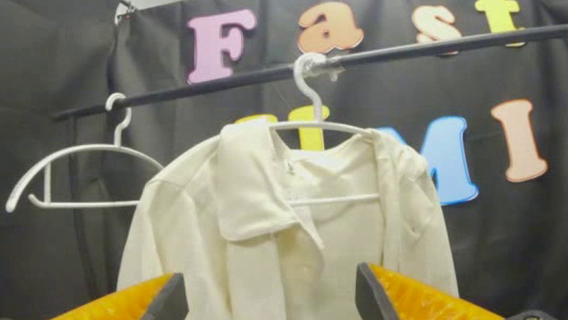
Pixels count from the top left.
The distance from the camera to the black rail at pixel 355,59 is 39.6 centimetres.
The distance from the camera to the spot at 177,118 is 114.1 centimetres.
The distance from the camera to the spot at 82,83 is 105.6 centimetres.
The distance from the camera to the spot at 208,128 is 111.0 centimetres.
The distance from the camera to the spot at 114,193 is 103.7 centimetres.
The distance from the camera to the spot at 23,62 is 80.2 centimetres.
